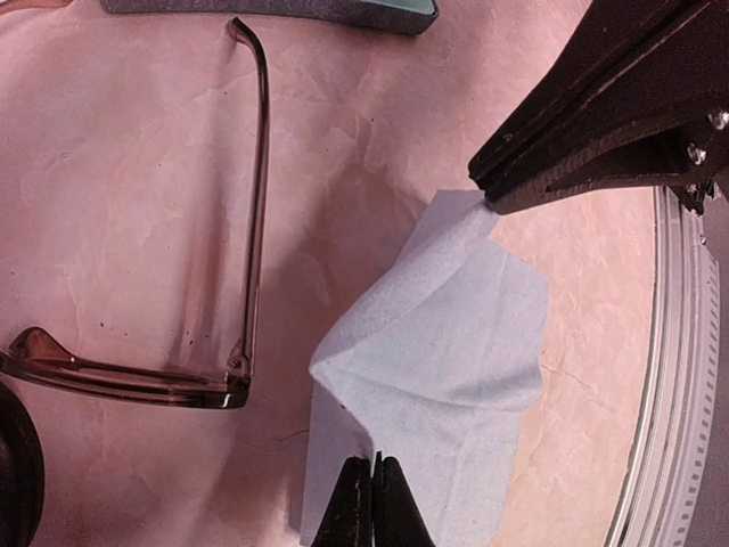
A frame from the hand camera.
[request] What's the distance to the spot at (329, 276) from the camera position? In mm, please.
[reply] Estimated at 140 mm.
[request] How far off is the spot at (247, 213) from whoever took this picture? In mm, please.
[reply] The spot at (247, 213) sits about 133 mm away.
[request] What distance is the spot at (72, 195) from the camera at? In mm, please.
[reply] The depth is 110 mm.
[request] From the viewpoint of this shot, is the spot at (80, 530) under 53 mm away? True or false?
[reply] false
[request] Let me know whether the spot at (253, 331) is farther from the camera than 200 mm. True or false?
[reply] false
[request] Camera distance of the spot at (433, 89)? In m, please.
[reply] Approximately 0.180 m.
